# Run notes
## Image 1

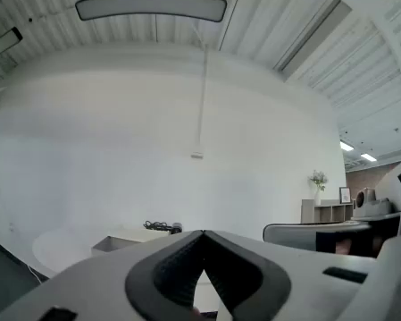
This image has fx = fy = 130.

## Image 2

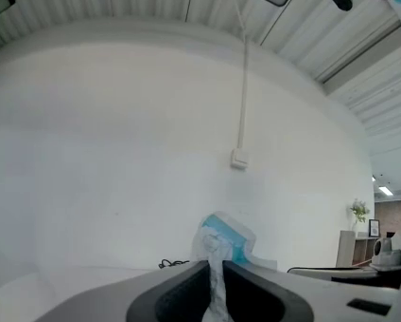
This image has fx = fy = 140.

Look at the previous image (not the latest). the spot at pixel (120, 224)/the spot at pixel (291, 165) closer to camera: The spot at pixel (120, 224).
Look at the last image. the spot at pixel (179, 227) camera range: 0.583 m.
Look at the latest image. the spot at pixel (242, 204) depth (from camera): 0.670 m.
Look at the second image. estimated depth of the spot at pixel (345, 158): 1.017 m.
